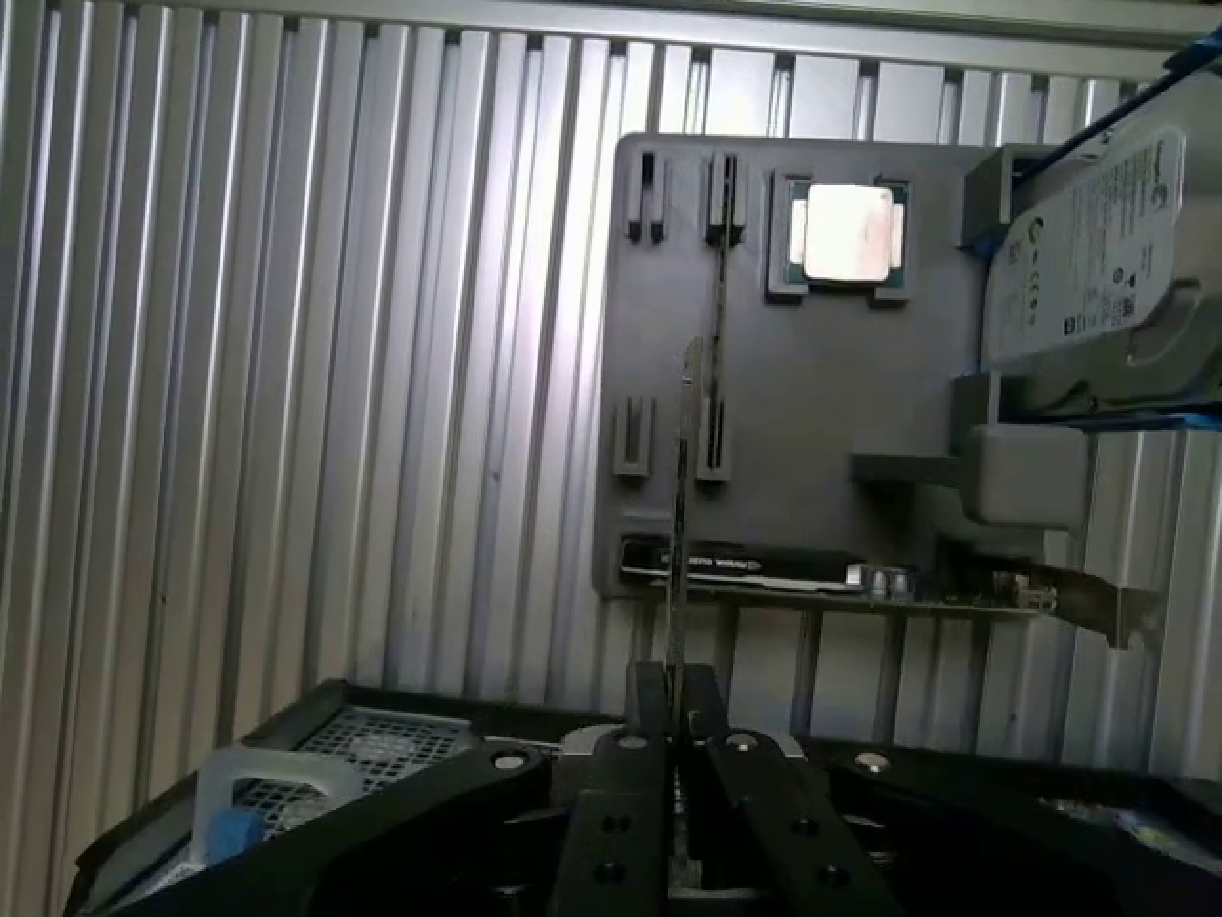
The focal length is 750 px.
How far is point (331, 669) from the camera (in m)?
0.362
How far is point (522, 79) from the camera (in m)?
0.359
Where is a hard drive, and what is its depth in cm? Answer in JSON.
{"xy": [1104, 272], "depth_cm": 25.2}
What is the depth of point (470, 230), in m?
0.359
